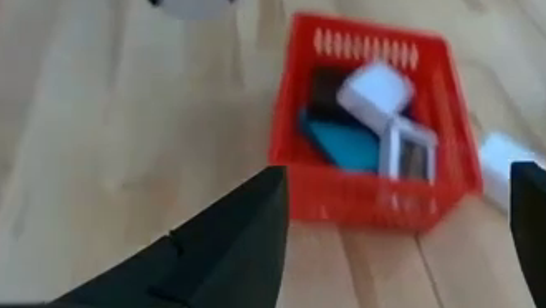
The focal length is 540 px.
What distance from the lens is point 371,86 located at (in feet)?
1.097

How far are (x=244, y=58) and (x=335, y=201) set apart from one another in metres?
0.171

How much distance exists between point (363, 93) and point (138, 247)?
0.152 metres

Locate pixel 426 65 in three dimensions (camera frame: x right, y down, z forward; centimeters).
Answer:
(11.0, -6.4, 37.3)

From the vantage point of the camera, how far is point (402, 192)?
27.5 centimetres

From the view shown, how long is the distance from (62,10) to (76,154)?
0.159 metres

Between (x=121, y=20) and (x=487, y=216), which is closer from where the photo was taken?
(x=487, y=216)

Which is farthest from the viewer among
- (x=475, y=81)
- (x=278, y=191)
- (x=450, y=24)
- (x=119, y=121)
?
(x=450, y=24)

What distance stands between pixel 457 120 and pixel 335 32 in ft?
0.368

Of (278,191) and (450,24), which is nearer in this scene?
(278,191)

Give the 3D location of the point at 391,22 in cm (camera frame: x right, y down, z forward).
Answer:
(11.0, -12.3, 48.4)

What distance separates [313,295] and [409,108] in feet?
0.525

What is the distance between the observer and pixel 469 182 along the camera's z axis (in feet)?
0.910

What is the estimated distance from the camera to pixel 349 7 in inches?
19.51

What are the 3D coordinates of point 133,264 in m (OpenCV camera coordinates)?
(-0.017, 0.013, 0.072)

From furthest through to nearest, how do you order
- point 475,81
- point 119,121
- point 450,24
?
point 450,24, point 475,81, point 119,121

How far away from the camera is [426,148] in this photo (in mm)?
327

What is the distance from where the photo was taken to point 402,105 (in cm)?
33.8

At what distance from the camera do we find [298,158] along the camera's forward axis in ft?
1.130

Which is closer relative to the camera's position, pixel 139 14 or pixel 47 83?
pixel 47 83

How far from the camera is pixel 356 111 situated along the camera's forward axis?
1.086 ft

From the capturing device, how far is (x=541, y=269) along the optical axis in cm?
8.7

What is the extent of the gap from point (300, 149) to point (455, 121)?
3.93 inches
